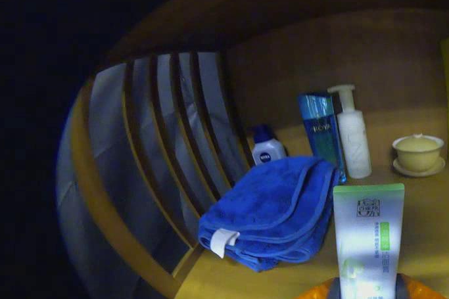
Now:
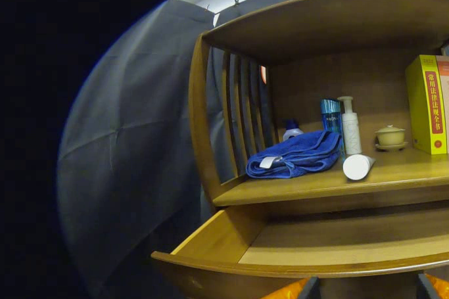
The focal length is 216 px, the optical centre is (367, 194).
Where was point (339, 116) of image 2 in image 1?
[333, 121]
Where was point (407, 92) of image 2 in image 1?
[446, 79]
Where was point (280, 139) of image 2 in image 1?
[250, 158]
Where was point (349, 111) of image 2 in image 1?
[349, 110]
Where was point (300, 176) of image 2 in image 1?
[273, 270]
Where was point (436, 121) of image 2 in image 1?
out of view
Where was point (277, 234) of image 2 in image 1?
out of view
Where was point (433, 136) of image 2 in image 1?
out of view
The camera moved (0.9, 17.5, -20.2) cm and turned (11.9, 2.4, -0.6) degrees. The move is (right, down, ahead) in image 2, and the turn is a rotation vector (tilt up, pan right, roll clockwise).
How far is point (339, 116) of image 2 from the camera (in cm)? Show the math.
Match in image 1: (333, 121)
Lens distortion: too large to triangulate
Depth by eye ≈ 53.5 cm
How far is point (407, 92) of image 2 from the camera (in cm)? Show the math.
Match in image 1: (446, 79)
Lens distortion: too large to triangulate
Depth by eye ≈ 55.4 cm
